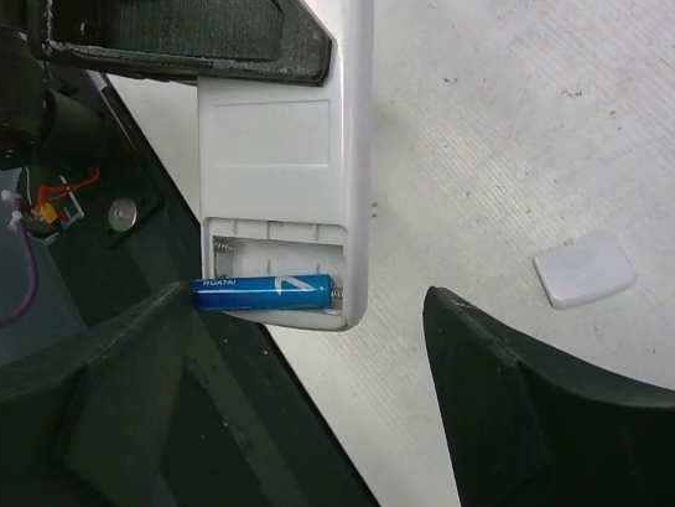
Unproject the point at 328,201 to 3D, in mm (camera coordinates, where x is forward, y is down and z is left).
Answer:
(136, -15, 3)

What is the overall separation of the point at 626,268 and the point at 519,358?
251 mm

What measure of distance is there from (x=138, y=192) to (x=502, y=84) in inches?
11.67

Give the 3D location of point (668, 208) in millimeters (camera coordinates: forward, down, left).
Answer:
(295, -27, -196)

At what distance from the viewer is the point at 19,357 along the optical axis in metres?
0.435

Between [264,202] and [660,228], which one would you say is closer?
[264,202]

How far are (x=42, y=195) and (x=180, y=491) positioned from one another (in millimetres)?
271

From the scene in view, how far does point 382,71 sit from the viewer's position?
357 mm

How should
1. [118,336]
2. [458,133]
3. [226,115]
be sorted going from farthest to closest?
[458,133] → [226,115] → [118,336]

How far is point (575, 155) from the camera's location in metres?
0.313

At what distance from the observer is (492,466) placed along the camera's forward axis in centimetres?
9.7

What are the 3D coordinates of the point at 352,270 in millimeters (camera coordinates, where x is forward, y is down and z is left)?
(141, 5, -4)

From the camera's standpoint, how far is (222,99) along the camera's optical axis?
142mm

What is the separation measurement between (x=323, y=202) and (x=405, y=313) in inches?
8.34

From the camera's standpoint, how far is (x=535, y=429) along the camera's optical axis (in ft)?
0.257

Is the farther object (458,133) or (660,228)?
(458,133)

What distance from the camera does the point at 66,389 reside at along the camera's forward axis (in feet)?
0.244

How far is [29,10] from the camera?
0.425ft

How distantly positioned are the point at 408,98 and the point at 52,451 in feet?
1.066

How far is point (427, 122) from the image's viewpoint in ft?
1.126

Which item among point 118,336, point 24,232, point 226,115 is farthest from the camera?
point 24,232

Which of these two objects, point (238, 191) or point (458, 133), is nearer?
point (238, 191)

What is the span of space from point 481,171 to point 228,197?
8.91 inches
